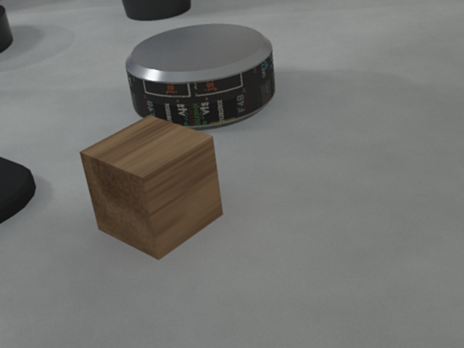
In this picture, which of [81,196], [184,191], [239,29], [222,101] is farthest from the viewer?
[239,29]

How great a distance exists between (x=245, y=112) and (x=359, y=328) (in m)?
0.170

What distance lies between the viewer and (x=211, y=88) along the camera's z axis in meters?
0.360

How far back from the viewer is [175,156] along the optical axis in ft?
0.889

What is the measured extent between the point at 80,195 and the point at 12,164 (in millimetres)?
43

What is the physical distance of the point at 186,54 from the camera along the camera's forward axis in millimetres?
381

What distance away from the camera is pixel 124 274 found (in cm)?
27.3

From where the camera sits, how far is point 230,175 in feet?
1.086

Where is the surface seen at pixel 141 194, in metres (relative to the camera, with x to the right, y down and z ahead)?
(-0.035, 0.008, 0.265)

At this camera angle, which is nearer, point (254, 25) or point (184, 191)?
point (184, 191)

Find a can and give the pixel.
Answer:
(202, 75)

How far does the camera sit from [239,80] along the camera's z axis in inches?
14.36

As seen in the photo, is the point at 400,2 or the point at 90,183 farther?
the point at 400,2

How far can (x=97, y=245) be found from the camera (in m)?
0.292

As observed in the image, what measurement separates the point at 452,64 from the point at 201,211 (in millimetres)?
213

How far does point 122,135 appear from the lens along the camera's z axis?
291 millimetres

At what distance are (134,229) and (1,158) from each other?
10.9 centimetres

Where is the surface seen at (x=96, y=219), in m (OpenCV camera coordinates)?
(-0.060, 0.020, 0.300)
